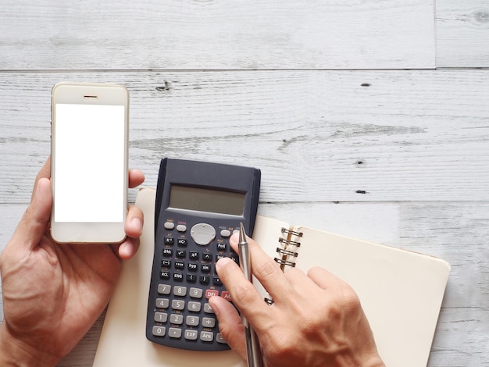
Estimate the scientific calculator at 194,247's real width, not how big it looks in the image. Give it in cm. The real width of the scientific calculator at 194,247 is roughly 6.9 centimetres.
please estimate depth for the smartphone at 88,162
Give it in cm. Looking through the camera, the smartphone at 88,162 is about 62.2 centimetres away.
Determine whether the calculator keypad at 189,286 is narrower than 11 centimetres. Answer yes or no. yes
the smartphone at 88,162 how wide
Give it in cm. The true width of the smartphone at 88,162 is 6.0 centimetres.
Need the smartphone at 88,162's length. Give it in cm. Lengthwise, the smartphone at 88,162 comes in at around 12.6 centimetres.
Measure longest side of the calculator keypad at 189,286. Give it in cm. The object referred to as the calculator keypad at 189,286 is roughly 10.3 centimetres long.
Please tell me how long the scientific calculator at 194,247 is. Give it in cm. The longest side of the scientific calculator at 194,247 is approximately 15.5 centimetres.
